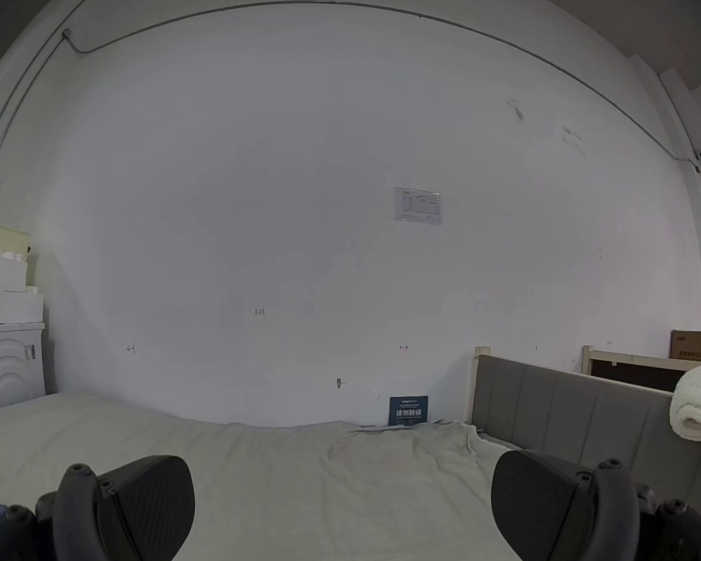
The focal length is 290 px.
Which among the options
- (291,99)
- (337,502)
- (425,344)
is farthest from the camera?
(291,99)

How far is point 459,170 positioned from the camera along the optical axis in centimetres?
132.5

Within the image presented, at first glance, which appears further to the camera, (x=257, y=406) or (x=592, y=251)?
(x=592, y=251)

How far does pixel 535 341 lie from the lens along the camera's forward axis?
49.07 inches

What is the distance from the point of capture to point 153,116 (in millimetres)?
1202

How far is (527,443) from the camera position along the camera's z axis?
25.94 inches

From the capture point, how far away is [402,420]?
44.33 inches

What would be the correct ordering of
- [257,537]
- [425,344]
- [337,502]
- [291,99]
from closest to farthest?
[257,537] < [337,502] < [425,344] < [291,99]

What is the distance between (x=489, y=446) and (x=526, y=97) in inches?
83.00

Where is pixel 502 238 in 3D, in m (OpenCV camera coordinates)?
(0.754, -0.227, 1.299)

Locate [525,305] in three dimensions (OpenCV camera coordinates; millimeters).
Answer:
(881, 102, 1266)

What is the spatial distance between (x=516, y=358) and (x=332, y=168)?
1.258m

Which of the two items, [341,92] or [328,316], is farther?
[341,92]

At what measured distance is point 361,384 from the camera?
1135 mm

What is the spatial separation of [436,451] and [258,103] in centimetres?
172.3

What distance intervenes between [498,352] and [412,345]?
1.456 feet

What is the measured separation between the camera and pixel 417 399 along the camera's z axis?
114.8 centimetres

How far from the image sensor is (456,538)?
37.1 cm

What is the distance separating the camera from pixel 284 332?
1131 millimetres

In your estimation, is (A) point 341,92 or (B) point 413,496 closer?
(B) point 413,496

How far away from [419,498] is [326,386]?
653 mm

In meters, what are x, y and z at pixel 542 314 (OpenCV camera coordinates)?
(1.002, 0.150, 1.270)

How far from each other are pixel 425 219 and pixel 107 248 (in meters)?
1.562
